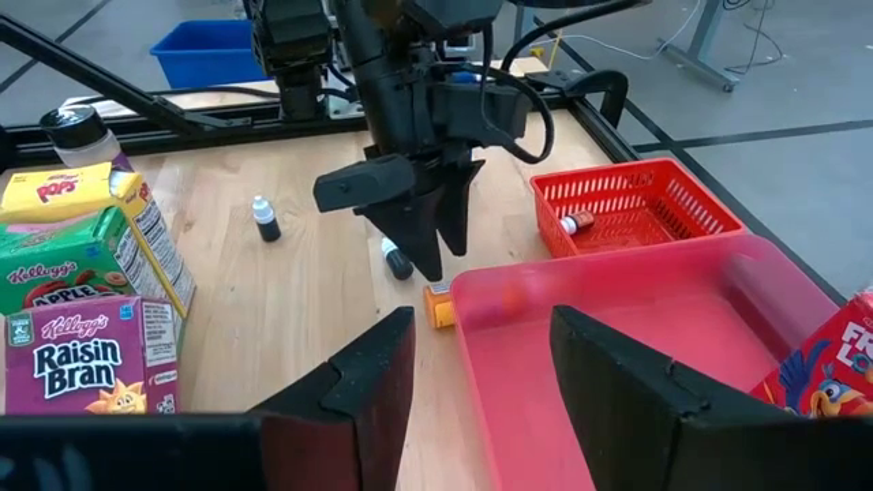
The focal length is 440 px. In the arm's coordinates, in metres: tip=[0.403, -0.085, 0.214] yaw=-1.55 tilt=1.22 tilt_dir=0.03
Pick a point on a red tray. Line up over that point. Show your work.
Red tray: at (714, 299)
Where the gripper would land: below the picture
Error right in the picture ≈ 0.222 m
Error up in the picture ≈ 0.186 m
Picture right, in the arm's axes = (cos(yaw), sin(yaw)) = (cos(-1.55), sin(-1.55)) = (0.021, -1.000)
Picture up, in the arm's axes = (-sin(yaw), cos(yaw)) = (1.000, 0.021)
Move = error right × picture right + error up × picture up = 0.222 × (0.021, -1.000) + 0.186 × (1.000, 0.021) = (0.191, -0.218) m
New position = tip + move = (0.403, -0.085) + (0.191, -0.218) = (0.594, -0.303) m
Distance to move = √(0.191² + (-0.218)²) = 0.290 m
Already lined up (within 0.02 m)? 0.290 ≥ 0.02, so no
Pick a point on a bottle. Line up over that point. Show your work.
Bottle: at (74, 127)
Where the gripper would land: below the picture
Error right in the picture ≈ -0.334 m
Error up in the picture ≈ 0.288 m
Picture right, in the arm's axes = (cos(yaw), sin(yaw)) = (cos(-1.55), sin(-1.55)) = (0.021, -1.000)
Picture up, in the arm's axes = (-sin(yaw), cos(yaw)) = (1.000, 0.021)
Move = error right × picture right + error up × picture up = -0.334 × (0.021, -1.000) + 0.288 × (1.000, 0.021) = (0.281, 0.340) m
New position = tip + move = (0.403, -0.085) + (0.281, 0.340) = (0.684, 0.255) m
Distance to move = √(0.281² + 0.340²) = 0.441 m
Already lined up (within 0.02 m)? 0.441 ≥ 0.02, so no
